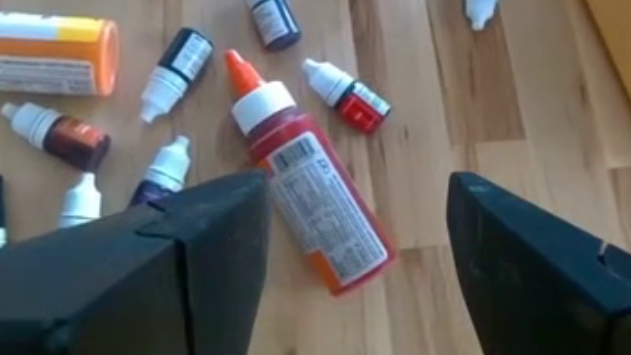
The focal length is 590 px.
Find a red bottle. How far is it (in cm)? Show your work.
Position in the image: (304, 174)
Edges: (227, 52), (368, 282)
Span in the image = √((368 − 227)² + (282 − 52)²) = 270 px
True span ≈ 12.2 cm
Distance = focal length × true span ÷ span in the image = 590 × 12.2 ÷ 270 = 26.7 cm
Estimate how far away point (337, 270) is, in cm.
24.7
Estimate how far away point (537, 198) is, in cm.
30.6
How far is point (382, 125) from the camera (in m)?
0.303
